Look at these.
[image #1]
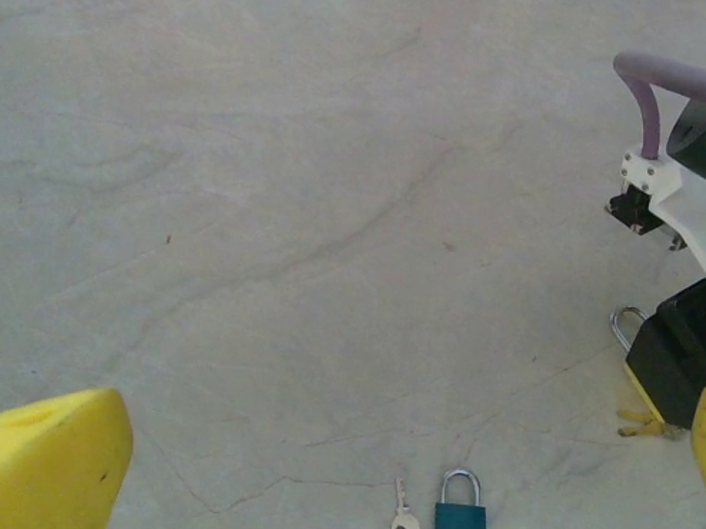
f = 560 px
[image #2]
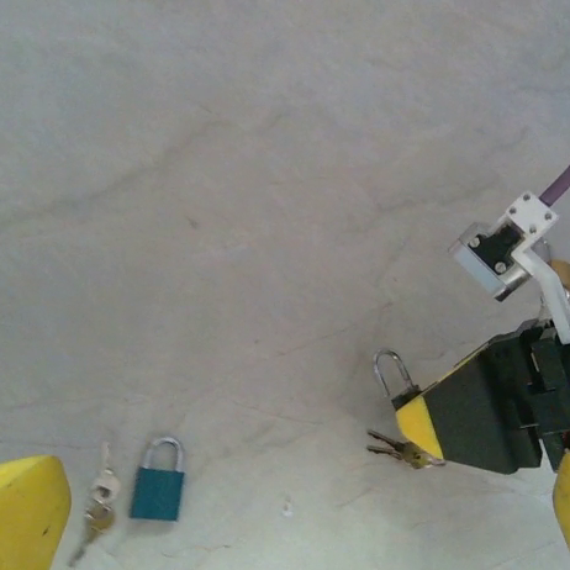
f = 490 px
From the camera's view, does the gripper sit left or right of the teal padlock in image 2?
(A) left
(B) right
B
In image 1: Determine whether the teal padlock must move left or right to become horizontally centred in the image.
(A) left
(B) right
A
